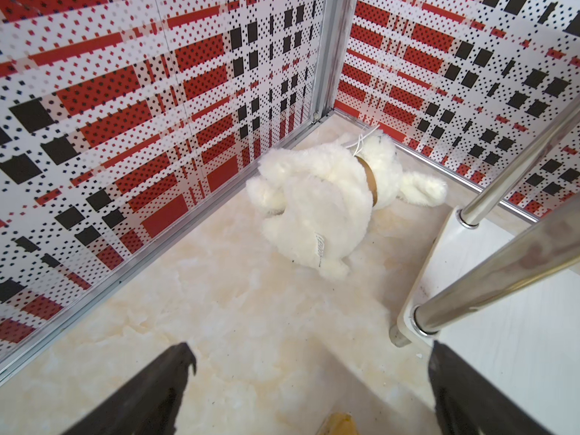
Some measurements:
What forward advance puts the fingertips level with the fluffy white plush toy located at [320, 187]?
1. 189 mm
2. 95 mm
=> 1
Operator question: is the fluffy white plush toy on the right of the gripper?
1. No
2. Yes
=> 2
